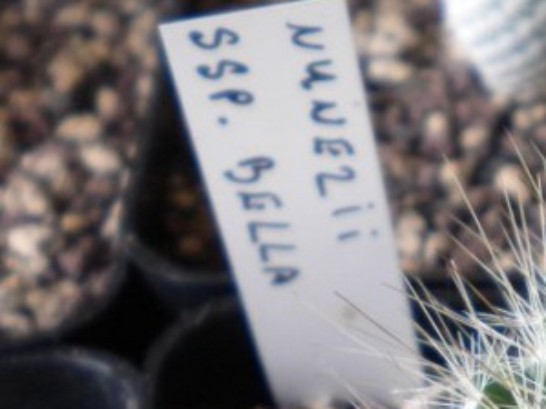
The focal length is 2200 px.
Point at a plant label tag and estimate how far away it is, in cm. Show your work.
Pixel: (298, 196)
Opposite edges: (243, 10), (357, 397)
Apparent size = √((357 − 243)² + (397 − 10)²) = 403 px
Real size ≈ 3.5 cm
Distance from the camera = focal length × real size ÷ apparent size = 2200 × 3.5 ÷ 403 = 19.1 cm
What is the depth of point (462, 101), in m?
0.237
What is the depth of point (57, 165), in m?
0.234
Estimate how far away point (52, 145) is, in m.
0.238
